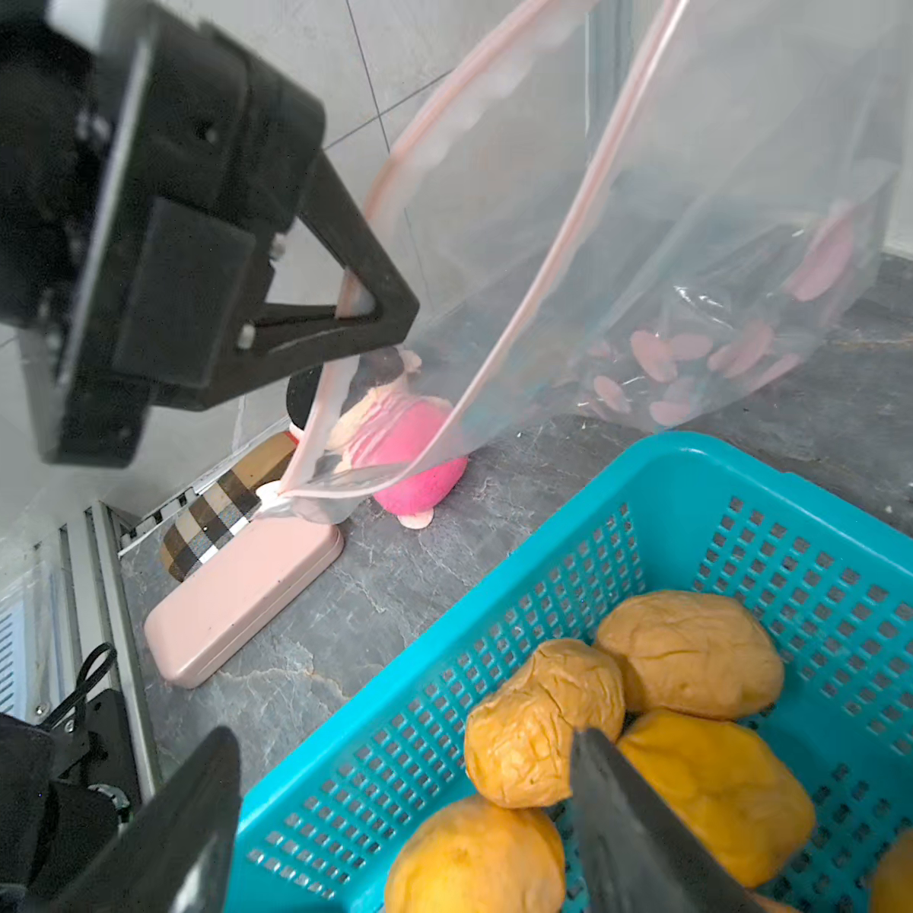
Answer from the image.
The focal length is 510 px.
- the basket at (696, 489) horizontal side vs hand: right
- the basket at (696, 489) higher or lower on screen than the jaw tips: higher
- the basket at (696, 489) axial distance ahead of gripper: 173 mm
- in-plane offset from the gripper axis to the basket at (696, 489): 148 mm right, 47 mm down
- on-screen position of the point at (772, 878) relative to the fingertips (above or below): below
